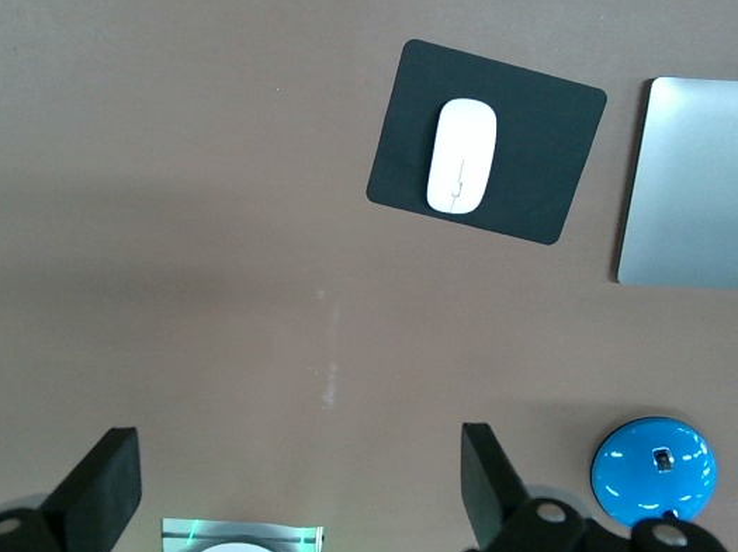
Operator: Where does the white mouse at pixel (x=465, y=131) lie vertically with respect to the gripper's line of approach, according to the wrist camera?
Robot: 124 millimetres up
Operator: How far forward of the tool tip is the white mouse at pixel (x=465, y=131), along the tool axis?
Robot: around 365 millimetres
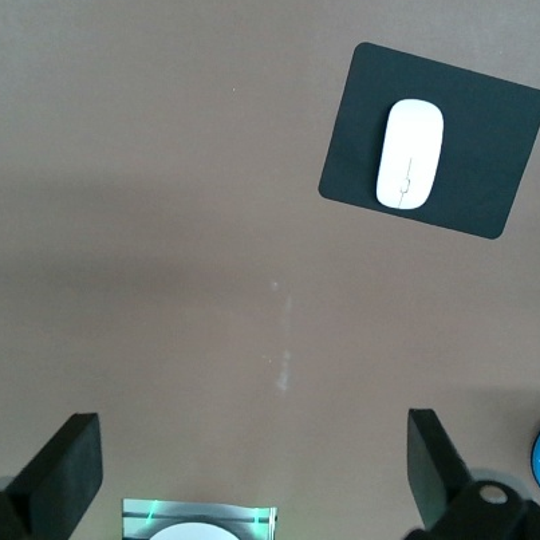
Operator: Where does the white mouse at pixel (x=414, y=125) lie vertically with respect to the gripper's line of approach, according to the wrist camera?
Robot: 129 millimetres up
Operator: How far forward of the tool tip is the white mouse at pixel (x=414, y=125), along the tool axis?
Robot: around 364 millimetres
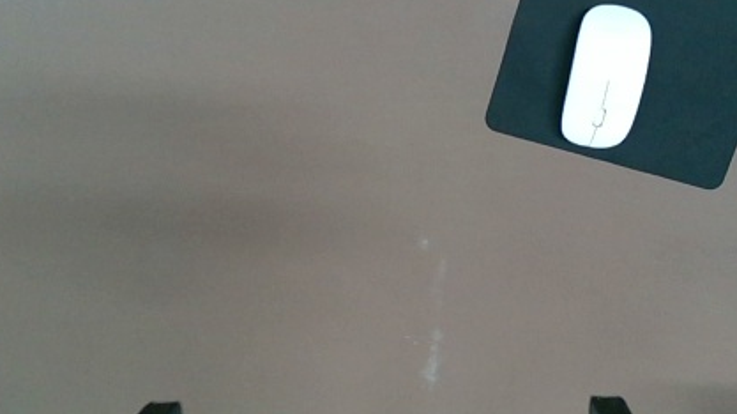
Operator: Where does the white mouse at pixel (x=614, y=39) lie vertically with respect to the gripper's line of approach, according to the wrist camera?
Robot: 116 millimetres up
Operator: How far forward of the tool tip is the white mouse at pixel (x=614, y=39), along the tool axis?
Robot: around 368 millimetres
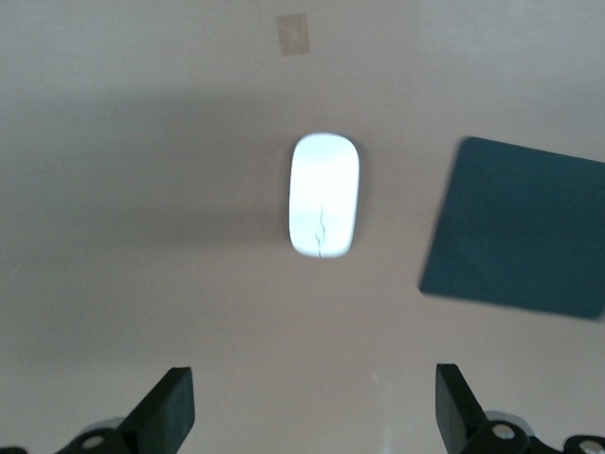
Operator: Where does the white mouse at pixel (x=325, y=162) lie vertically with respect to the gripper's line of approach, according to the wrist camera?
Robot: 93 millimetres up
Operator: How far forward of the tool tip is the white mouse at pixel (x=325, y=162), along the tool axis?
Robot: around 205 millimetres
